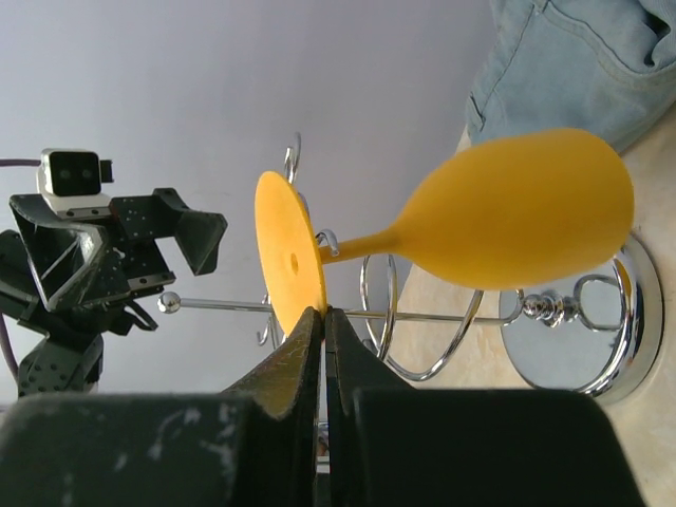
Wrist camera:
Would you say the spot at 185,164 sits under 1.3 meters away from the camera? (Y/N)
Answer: Y
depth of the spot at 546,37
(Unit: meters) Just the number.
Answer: 0.341
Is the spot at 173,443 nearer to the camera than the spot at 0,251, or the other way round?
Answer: spot at 173,443
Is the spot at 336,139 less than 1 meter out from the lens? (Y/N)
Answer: Y
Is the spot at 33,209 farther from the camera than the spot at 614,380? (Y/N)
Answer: Y
